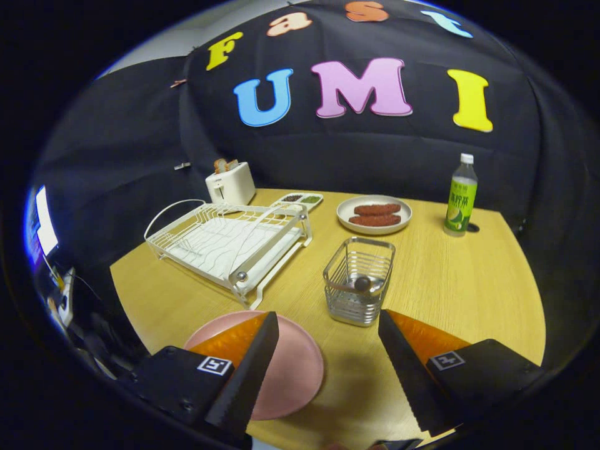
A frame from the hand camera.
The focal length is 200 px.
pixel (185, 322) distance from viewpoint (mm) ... 290
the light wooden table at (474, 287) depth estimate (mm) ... 236
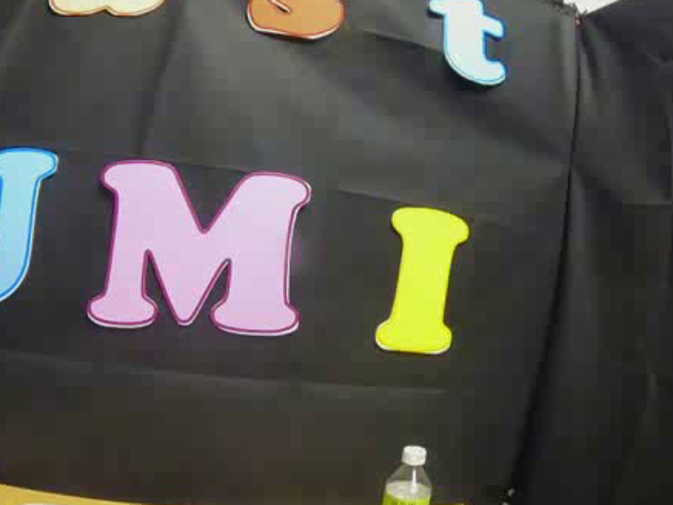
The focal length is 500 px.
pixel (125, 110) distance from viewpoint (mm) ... 751
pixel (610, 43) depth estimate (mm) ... 940
